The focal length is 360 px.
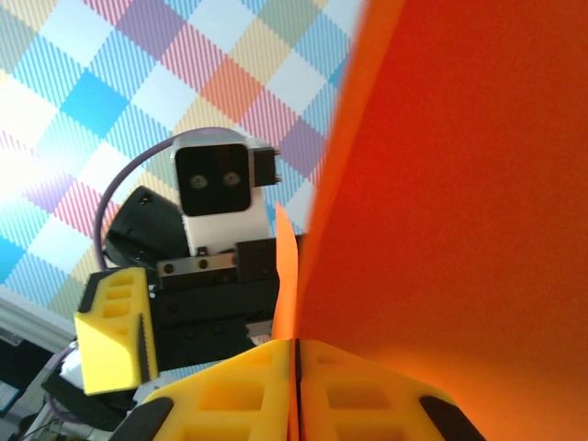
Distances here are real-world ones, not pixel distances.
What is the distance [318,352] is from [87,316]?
0.109 m

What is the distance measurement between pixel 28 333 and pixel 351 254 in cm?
76.2

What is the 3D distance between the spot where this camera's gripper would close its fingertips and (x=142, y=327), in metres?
0.081

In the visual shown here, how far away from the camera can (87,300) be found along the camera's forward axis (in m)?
0.154

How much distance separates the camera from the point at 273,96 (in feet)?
2.236

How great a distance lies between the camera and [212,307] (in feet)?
0.688

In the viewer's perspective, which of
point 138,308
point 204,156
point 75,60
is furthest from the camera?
point 75,60

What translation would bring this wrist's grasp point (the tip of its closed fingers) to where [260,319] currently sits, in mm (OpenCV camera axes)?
(-19, 24, 127)

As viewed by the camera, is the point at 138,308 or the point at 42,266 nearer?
the point at 138,308

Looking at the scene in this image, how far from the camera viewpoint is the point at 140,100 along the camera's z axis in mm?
634

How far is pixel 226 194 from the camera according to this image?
20.6 centimetres

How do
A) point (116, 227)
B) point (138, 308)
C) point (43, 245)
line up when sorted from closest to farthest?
point (138, 308)
point (116, 227)
point (43, 245)

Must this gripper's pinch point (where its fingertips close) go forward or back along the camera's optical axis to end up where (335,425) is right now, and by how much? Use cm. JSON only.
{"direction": "back", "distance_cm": 3.6}

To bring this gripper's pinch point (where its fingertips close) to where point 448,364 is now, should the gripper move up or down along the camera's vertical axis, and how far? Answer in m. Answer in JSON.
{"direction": "down", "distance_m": 0.027}

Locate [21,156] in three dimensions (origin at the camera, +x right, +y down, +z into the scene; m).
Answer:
(-0.464, -0.113, 0.618)

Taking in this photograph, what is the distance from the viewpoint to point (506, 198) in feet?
0.488

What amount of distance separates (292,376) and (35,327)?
78.6cm

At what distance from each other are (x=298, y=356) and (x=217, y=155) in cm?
14.0

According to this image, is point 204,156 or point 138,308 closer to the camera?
point 138,308

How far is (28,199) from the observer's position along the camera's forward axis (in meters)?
0.634

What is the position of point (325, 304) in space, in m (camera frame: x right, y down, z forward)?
(0.015, 0.035, 0.155)

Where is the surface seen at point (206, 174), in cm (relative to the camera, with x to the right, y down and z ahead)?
(-4.6, -2.6, 19.9)

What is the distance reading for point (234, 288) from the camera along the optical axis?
0.701ft

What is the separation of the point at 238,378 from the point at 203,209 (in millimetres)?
147

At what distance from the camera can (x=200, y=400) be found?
0.064 meters

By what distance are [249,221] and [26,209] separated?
2.001ft

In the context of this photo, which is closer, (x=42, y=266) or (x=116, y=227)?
(x=116, y=227)
